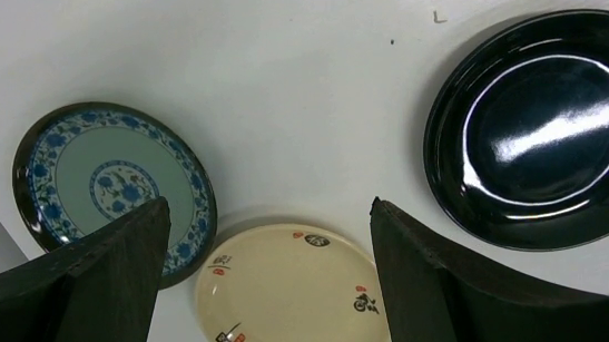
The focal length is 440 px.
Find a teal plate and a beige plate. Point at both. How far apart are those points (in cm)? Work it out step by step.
Teal plate: at (91, 160), depth ≈ 31.3 cm
Beige plate: at (290, 302), depth ≈ 34.1 cm
Difference across the image ≈ 18.1 cm
Depth difference = 34.1 − 31.3 = 2.8 cm
Distance = √(difference across the image² + depth difference²) = √(18.1² + 2.8²) = 18.3 cm
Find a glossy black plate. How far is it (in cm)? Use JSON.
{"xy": [532, 148], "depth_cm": 27.3}
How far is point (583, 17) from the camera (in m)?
0.230
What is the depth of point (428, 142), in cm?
26.7
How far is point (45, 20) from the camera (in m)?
0.283
